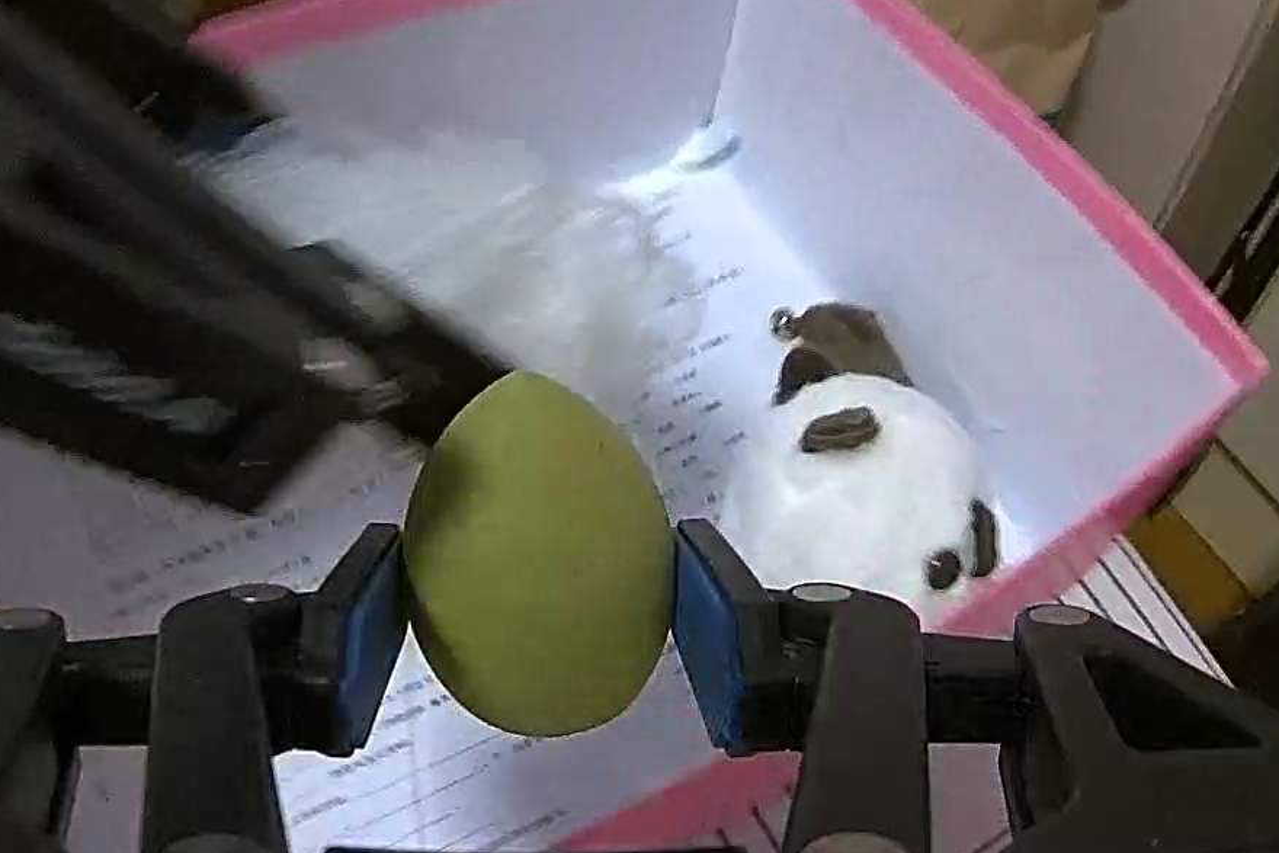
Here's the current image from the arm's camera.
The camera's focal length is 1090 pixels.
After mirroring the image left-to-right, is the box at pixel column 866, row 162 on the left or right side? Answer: left
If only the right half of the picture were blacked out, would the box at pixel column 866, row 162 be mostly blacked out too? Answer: yes
